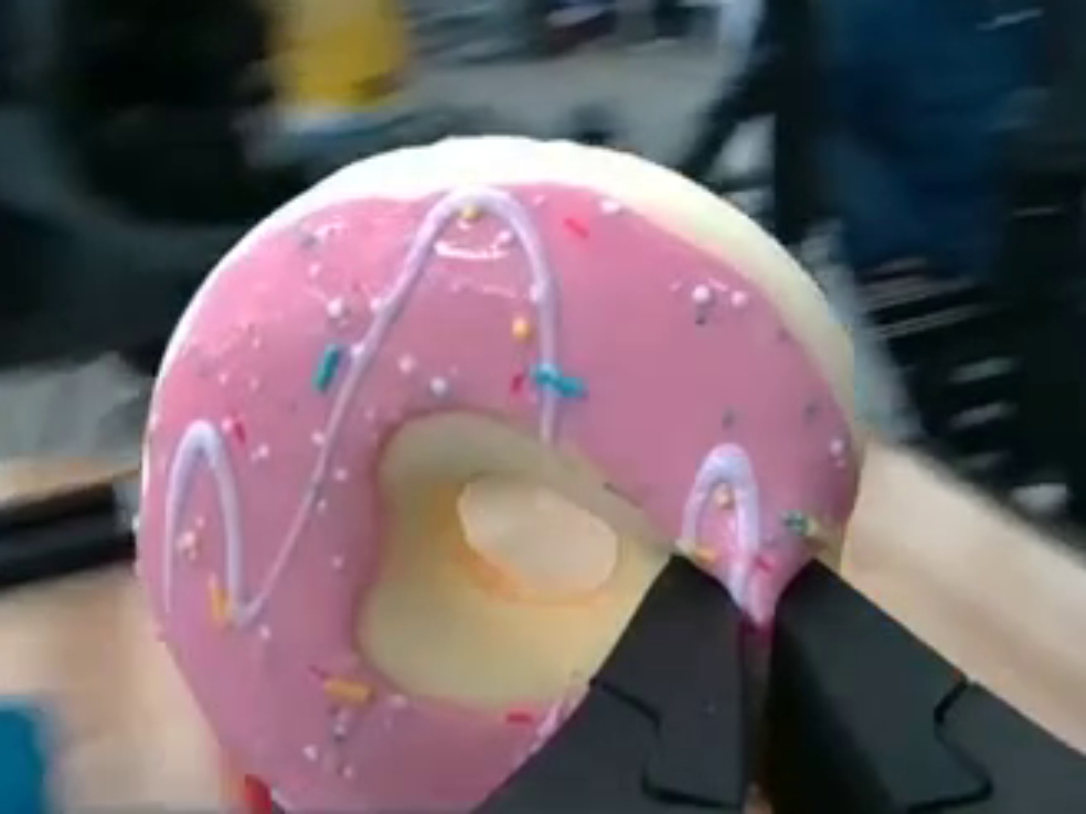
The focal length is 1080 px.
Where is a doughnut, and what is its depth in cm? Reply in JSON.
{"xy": [504, 309], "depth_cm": 9.8}
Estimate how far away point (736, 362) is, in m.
0.097
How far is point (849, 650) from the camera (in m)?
0.081
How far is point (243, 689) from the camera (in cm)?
10.8
